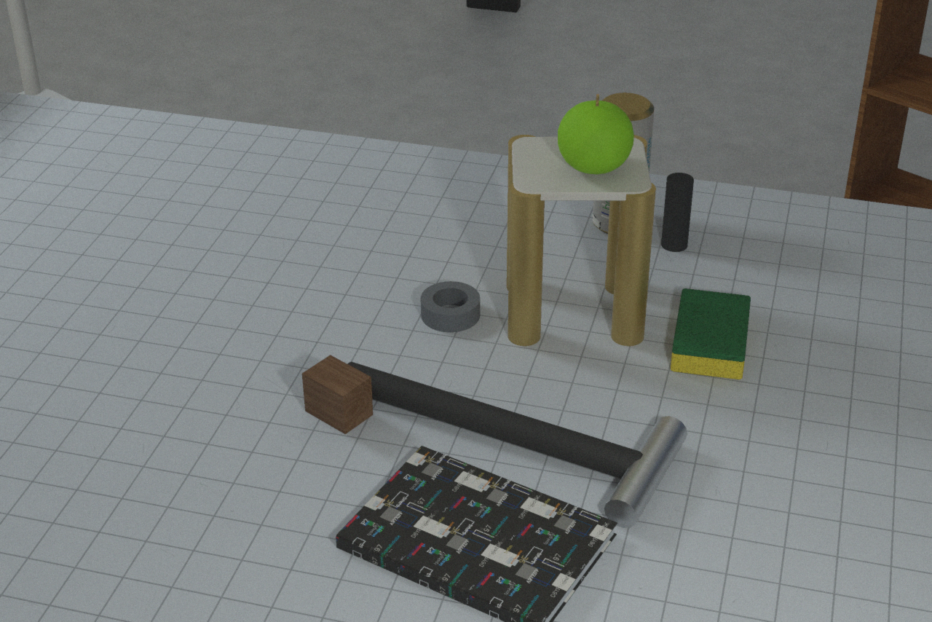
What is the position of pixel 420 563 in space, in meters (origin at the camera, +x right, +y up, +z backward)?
(-0.033, -0.183, -1.059)

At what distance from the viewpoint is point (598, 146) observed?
119.7cm

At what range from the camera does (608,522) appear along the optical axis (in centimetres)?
109.3

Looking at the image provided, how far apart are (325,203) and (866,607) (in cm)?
70.5

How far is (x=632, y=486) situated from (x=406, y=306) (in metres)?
0.331

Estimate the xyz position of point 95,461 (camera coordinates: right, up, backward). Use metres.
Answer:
(-0.297, -0.121, -1.172)

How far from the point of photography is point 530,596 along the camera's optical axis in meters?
1.031

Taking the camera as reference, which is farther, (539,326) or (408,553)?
(539,326)

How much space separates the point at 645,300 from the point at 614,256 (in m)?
0.077

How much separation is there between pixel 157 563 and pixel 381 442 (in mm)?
209

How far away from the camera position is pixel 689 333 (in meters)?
1.266

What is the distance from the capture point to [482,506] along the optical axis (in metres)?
1.108

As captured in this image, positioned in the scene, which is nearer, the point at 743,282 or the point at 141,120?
the point at 743,282

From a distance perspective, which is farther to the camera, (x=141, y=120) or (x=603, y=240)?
(x=141, y=120)

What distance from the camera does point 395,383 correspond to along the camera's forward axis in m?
1.212

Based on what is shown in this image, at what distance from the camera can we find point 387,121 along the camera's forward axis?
3.331 metres

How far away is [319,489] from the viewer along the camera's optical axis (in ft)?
3.751
